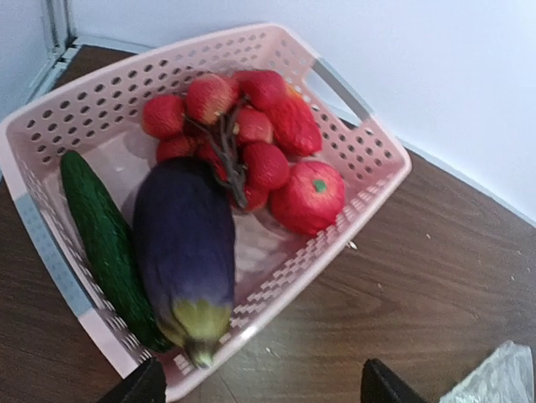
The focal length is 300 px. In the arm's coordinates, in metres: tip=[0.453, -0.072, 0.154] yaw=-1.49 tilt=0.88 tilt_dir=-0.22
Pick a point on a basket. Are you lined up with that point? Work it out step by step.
Basket: pixel (89, 115)
Going straight down, the gripper lands at: (222, 363)
Gap right in the image: about -0.117 m
Gap up in the image: about 0.172 m
Image right, in the arm's axes = (cos(yaw), sin(yaw)) = (cos(-1.49), sin(-1.49)) = (0.081, -0.997)
Image up, in the arm's axes = (-sin(yaw), cos(yaw)) = (0.997, 0.081)
Move = gap right * image right + gap up * image up = -0.117 * (0.081, -0.997) + 0.172 * (0.997, 0.081) = (0.162, 0.131) m
New position = tip + move = (0.453, -0.072) + (0.162, 0.131) = (0.615, 0.059) m
Distance to move = sqrt(0.162^2 + 0.131^2) = 0.208 m
Lined up (within 0.02 m)? 0.208 >= 0.02, so no
